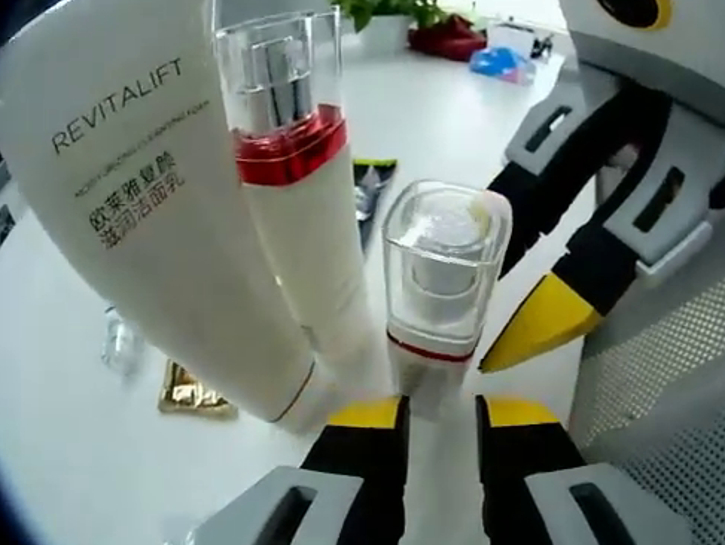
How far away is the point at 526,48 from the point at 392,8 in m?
0.360

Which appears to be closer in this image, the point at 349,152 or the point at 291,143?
the point at 291,143

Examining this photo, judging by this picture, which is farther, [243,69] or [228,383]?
[228,383]

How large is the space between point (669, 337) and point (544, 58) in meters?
1.266

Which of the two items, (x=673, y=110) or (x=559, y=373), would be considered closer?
(x=673, y=110)

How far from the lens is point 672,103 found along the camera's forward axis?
0.181 feet

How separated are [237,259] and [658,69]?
0.466 feet

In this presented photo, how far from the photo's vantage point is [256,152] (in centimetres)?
8.4

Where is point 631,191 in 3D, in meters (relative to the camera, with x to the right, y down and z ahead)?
(0.083, -0.026, 0.070)

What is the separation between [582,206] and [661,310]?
6.23 inches

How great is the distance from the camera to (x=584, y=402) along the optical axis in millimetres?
143

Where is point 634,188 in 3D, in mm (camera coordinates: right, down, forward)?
(84, -27, 70)

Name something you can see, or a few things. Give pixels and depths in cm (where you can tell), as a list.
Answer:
- gold packet (194,390): 16.8 cm
- white table (60,343)
- tall white pump bottle (298,191): 9.0 cm
- small white bottle (439,267): 6.5 cm
- big white REVITALIFT tube (151,177)

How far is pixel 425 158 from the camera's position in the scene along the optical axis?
0.316 metres

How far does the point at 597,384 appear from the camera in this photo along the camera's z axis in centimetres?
14.7

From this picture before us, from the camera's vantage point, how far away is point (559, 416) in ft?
0.445

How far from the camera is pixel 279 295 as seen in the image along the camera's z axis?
108 mm

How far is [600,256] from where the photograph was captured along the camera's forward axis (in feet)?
0.249
